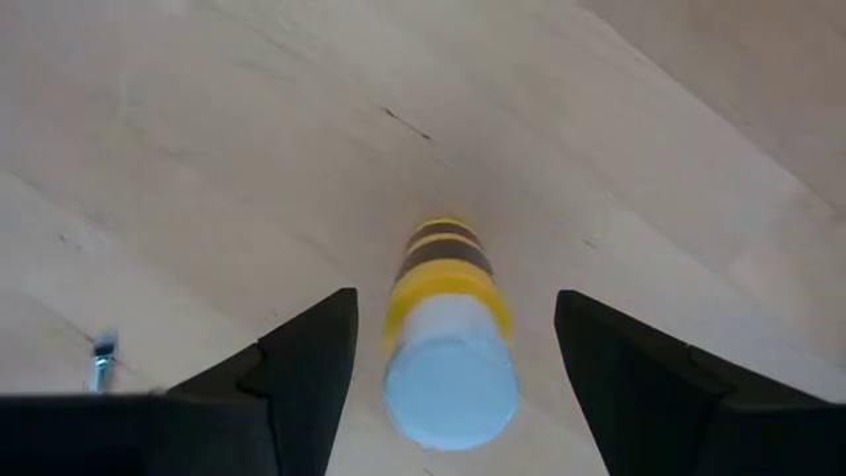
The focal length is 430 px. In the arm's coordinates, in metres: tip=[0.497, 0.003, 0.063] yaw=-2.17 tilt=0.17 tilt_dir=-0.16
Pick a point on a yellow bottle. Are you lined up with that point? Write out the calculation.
Yellow bottle: at (450, 351)
Where the gripper would land: (462, 307)
Gap right in the image ≈ -0.003 m
Gap up in the image ≈ 0.002 m
Image right, in the arm's axes = (cos(yaw), sin(yaw)) = (cos(-2.17), sin(-2.17)) = (-0.564, -0.826)
Image up, in the arm's axes = (-sin(yaw), cos(yaw)) = (0.826, -0.564)
Move = gap right × image right + gap up × image up = -0.003 × (-0.564, -0.826) + 0.002 × (0.826, -0.564) = (0.003, 0.001) m
Target = tip + move = (0.497, 0.003) + (0.003, 0.001) = (0.500, 0.004) m
Length of the move = √(0.003² + 0.001²) = 0.003 m
Lined up (within 0.02 m)? 0.003 < 0.02, so yes
